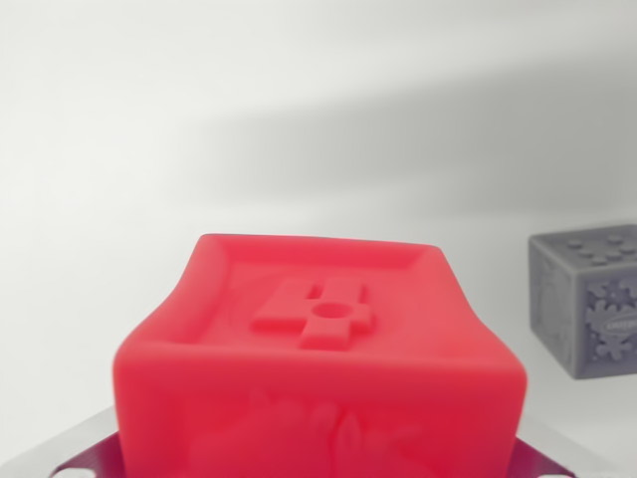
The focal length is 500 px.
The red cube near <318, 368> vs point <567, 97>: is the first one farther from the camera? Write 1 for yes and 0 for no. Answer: 0
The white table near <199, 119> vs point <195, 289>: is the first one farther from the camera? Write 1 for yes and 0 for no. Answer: 1
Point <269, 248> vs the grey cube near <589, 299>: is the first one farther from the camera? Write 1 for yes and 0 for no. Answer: 0
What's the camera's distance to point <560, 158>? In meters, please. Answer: 0.251
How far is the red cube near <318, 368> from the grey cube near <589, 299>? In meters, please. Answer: 0.190
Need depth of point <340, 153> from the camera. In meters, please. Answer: 0.252
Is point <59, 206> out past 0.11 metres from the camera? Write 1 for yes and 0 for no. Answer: 1
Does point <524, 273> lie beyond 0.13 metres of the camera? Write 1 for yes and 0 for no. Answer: 1
